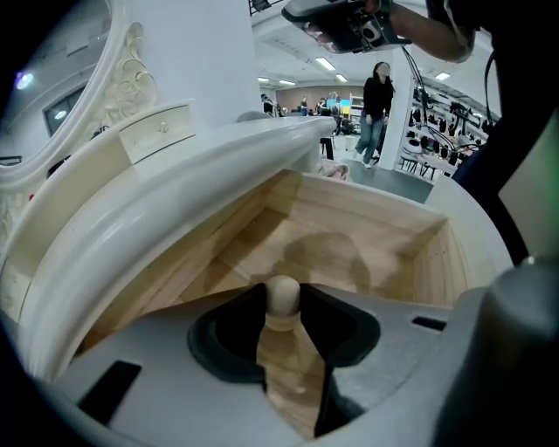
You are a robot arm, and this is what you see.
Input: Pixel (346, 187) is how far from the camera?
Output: ~0.141m
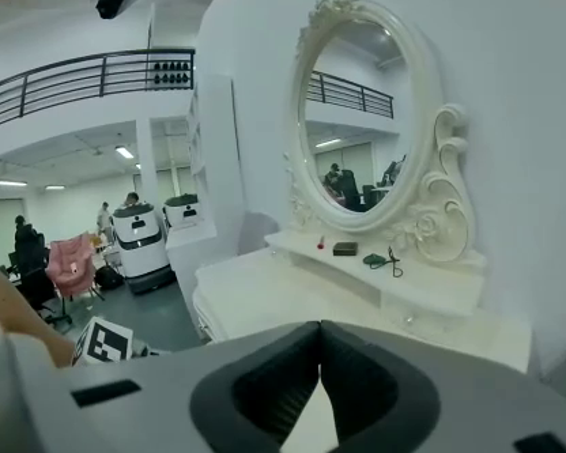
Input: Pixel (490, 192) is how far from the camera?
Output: ~0.259m
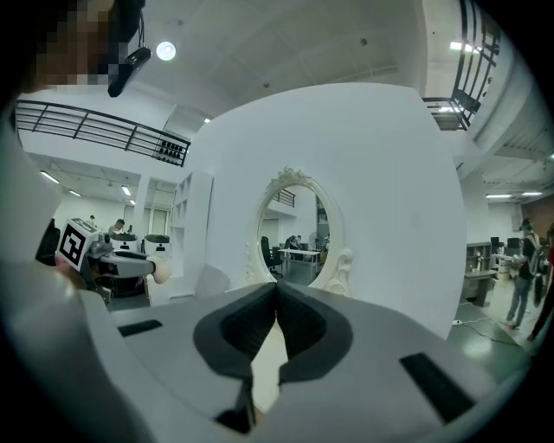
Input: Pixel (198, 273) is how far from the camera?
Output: ~1.217m
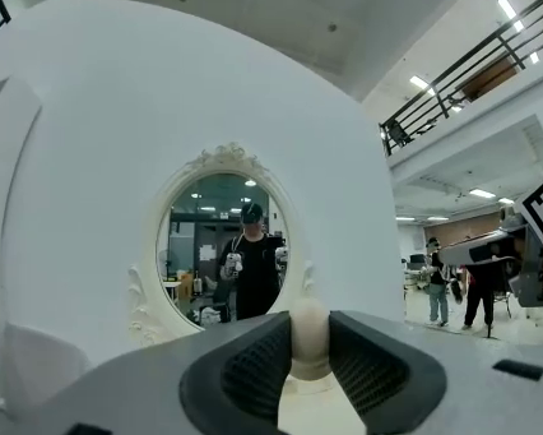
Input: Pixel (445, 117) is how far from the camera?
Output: ~1.905m
